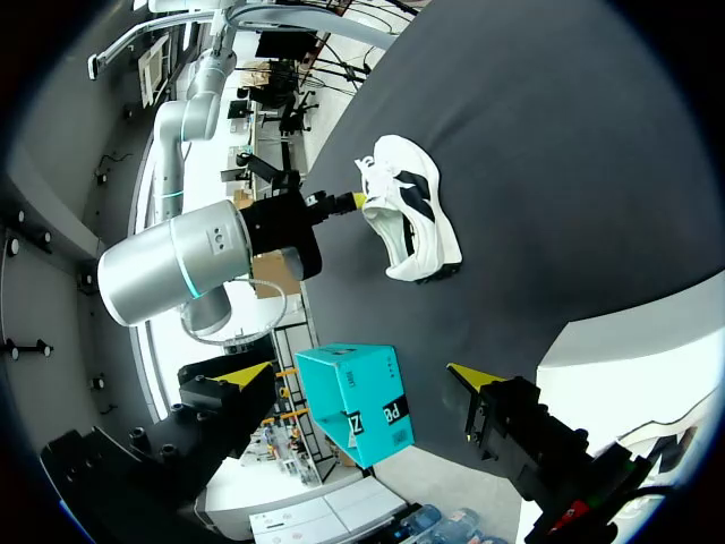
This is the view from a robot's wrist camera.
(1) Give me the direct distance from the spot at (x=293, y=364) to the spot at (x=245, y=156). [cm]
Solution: Approximately 278.8 cm.
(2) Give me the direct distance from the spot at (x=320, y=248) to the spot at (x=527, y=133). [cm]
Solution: Approximately 77.0 cm.
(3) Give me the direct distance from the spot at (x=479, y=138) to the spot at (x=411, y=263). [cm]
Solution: Approximately 22.6 cm.
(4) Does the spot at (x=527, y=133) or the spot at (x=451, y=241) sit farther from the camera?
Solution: It would be the spot at (x=451, y=241).
